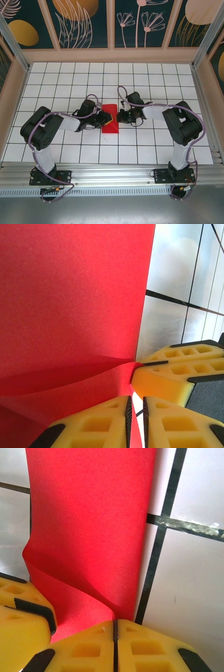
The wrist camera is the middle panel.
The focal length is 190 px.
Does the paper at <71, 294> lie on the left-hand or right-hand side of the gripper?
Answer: Looks like left.
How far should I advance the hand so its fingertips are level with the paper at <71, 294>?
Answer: That'd be 8 mm.
